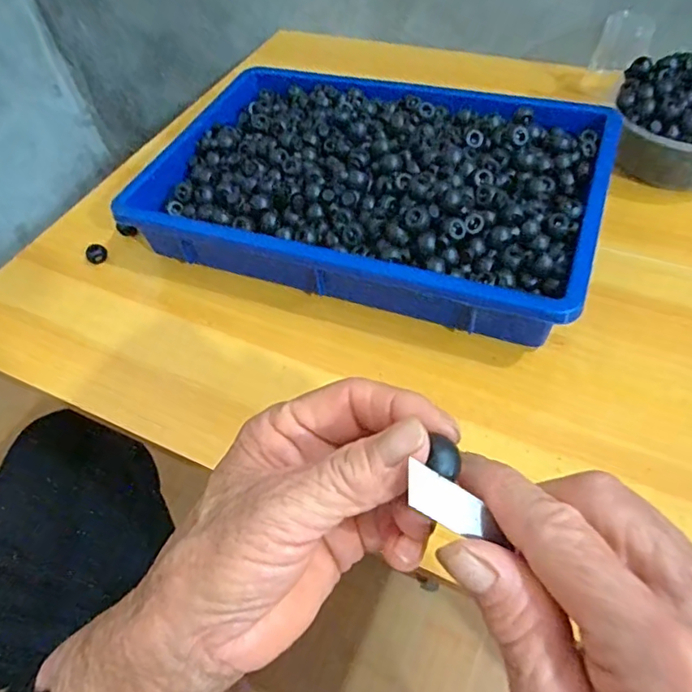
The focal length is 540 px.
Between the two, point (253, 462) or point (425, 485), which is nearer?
point (425, 485)

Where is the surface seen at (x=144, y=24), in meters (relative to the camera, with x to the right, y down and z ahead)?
(-0.327, -0.521, 0.874)

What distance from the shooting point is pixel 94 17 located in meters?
0.90

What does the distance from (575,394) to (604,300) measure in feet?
0.32

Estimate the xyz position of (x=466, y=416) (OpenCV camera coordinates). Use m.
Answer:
(0.082, 0.048, 0.368)

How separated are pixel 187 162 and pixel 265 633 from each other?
429mm

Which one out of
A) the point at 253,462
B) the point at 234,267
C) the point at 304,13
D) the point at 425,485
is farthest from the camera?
the point at 304,13

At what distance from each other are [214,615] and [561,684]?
107mm

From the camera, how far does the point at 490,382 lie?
38.1 centimetres

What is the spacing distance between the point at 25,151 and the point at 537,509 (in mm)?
1183

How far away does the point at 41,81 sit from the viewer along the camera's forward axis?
3.253ft

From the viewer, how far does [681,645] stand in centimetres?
13.0

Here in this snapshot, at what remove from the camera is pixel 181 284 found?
47.9 centimetres

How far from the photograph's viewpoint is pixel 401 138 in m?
0.43

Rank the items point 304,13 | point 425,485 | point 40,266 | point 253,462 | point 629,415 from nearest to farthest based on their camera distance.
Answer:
point 425,485
point 253,462
point 629,415
point 40,266
point 304,13

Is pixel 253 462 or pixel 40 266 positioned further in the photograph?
pixel 40 266

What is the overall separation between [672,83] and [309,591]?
0.49 metres

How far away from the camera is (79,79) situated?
102.0 cm

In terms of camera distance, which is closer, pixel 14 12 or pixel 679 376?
pixel 679 376

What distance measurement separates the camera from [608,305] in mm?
418

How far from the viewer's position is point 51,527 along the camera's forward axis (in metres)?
0.46

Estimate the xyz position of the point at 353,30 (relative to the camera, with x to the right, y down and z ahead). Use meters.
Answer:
(0.010, -0.419, 0.715)

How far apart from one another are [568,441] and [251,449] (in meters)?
0.23
